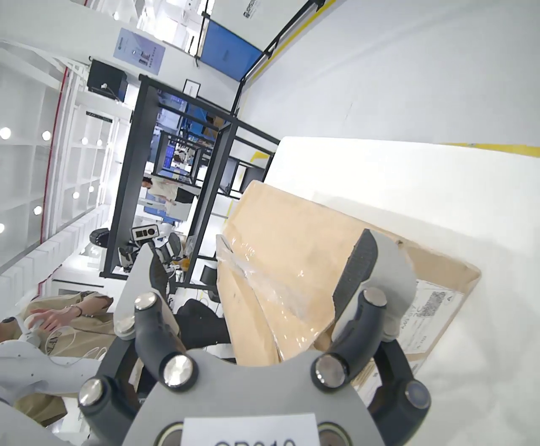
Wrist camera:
* **nearer of the tape at column 270, row 287 and the spot at column 395, row 324:** The spot at column 395, row 324
* **nearer of the spot at column 233, row 230 and the spot at column 197, row 342:** The spot at column 233, row 230
* **nearer of the spot at column 176, row 51 and the spot at column 418, row 161:** The spot at column 418, row 161
* **nearer of the spot at column 299, row 207 and the spot at column 92, row 35:** The spot at column 299, row 207
